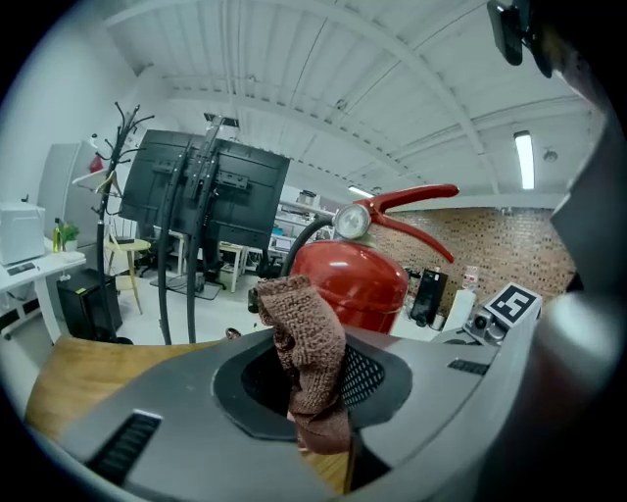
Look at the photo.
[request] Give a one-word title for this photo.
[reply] Workshop
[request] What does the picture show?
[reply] A fisheye view from a gripper shows a brown textured cloth in front of a red fire extinguisher, in a bright workshop-like room with a large screen on a stand and a coat rack.
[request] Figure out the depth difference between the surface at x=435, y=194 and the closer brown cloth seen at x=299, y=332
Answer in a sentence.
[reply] How much farther the surface at x=435, y=194 is than the brown cloth seen at x=299, y=332 from the camera: 4.4 cm.
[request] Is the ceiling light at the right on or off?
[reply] on
